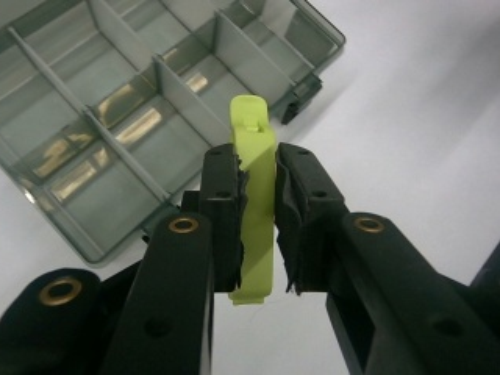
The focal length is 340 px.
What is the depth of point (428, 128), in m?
0.252
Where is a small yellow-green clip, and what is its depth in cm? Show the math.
Location: (253, 139)
Opposite edges: (253, 96), (253, 302)
Span in the image = 302 − 96 = 206 px
Real span ≈ 6.1 cm
Distance from the camera = focal length × real span / span in the image = 340 × 6.1 / 206 = 10.1 cm
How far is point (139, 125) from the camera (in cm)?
22.1
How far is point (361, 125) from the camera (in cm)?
24.5
